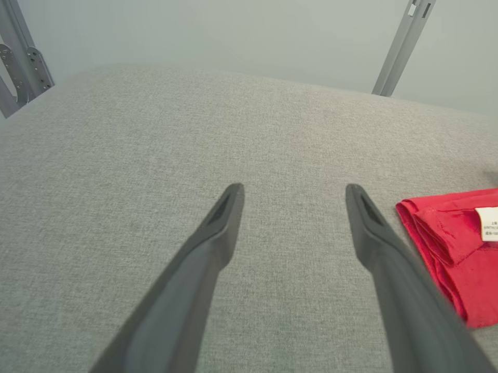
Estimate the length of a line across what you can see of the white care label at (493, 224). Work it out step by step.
Real size ≈ 3.0 cm
Opposite edges: (489, 207), (497, 241)
Size in pixels = √((497 - 489)² + (241 - 207)²) = 35 px
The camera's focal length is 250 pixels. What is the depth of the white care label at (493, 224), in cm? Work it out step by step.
Depth = focal length × real size / size in pixels = 250 × 3.0 / 35 = 21.4 cm
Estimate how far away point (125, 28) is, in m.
0.630
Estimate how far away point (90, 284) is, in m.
0.161
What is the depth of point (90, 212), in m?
0.194
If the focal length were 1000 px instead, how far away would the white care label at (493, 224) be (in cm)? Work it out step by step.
Depth = focal length × real size / size in pixels = 1000 × 3.0 / 35 = 85.7 cm
